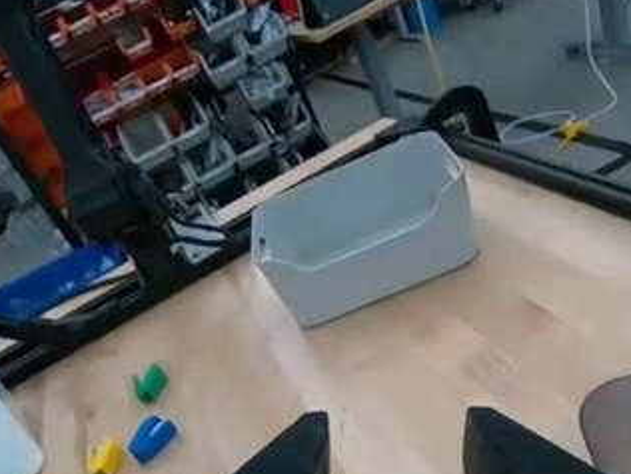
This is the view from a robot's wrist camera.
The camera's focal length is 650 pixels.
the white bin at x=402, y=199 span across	18 centimeters
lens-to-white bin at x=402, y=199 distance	66 centimeters
